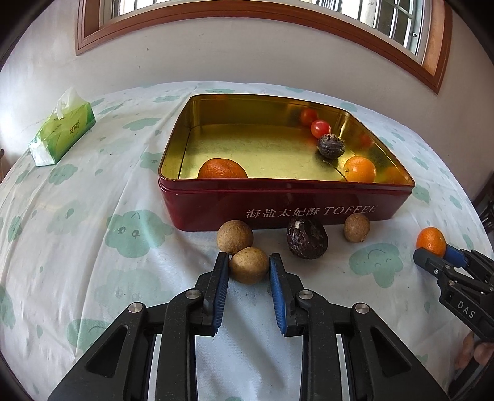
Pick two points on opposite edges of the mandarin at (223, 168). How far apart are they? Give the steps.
Real size ≈ 3.4 cm
Edge pixels: (199, 168), (243, 168)
Apparent size = 243 − 199 = 44 px
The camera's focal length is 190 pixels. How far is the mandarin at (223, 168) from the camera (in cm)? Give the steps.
Depth = focal length × real size / apparent size = 190 × 3.4 / 44 = 14.7 cm
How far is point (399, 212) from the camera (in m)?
0.181
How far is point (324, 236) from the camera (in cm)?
13.1
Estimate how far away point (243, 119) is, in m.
0.251
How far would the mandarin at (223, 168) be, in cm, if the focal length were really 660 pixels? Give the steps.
Depth = focal length × real size / apparent size = 660 × 3.4 / 44 = 51.0 cm
